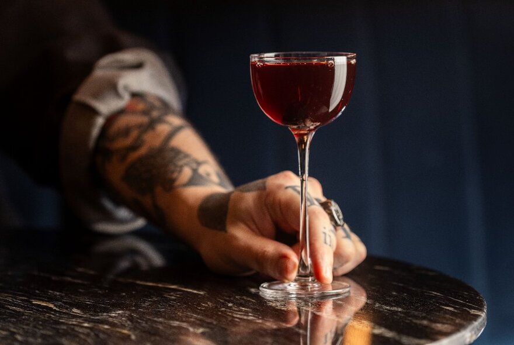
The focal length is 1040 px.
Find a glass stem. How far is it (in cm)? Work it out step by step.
Pixel: (303, 208)
Edge pixels: (303, 132), (304, 282)
Size in the image = sqrt((304 - 303)^2 + (282 - 132)^2) = 150 px
Physical size: about 10.0 cm
Depth = focal length * physical size / size in the image = 1040 * 10.0 / 150 = 69.3 cm
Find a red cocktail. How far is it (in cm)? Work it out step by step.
Pixel: (302, 113)
Edge pixels: (302, 52), (304, 296)
Size in the image = sqrt((304 - 302)^2 + (296 - 52)^2) = 244 px
Physical size: about 16.0 cm
Depth = focal length * physical size / size in the image = 1040 * 16.0 / 244 = 68.2 cm
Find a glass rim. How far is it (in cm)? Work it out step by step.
Pixel: (301, 56)
Edge pixels: (250, 56), (356, 55)
Size in the image = sqrt((356 - 250)^2 + (56 - 55)^2) = 106 px
Physical size: about 7.0 cm
Depth = focal length * physical size / size in the image = 1040 * 7.0 / 106 = 68.7 cm
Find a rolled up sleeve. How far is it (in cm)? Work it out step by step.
Pixel: (89, 127)
Edge pixels: (82, 221), (133, 48)
Size in the image = sqrt((133 - 82)^2 + (221 - 48)^2) = 180 px
Physical size: about 16.2 cm
Depth = focal length * physical size / size in the image = 1040 * 16.2 / 180 = 93.6 cm
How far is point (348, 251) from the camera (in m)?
0.727
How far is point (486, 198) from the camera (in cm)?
111.5
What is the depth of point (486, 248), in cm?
111.7
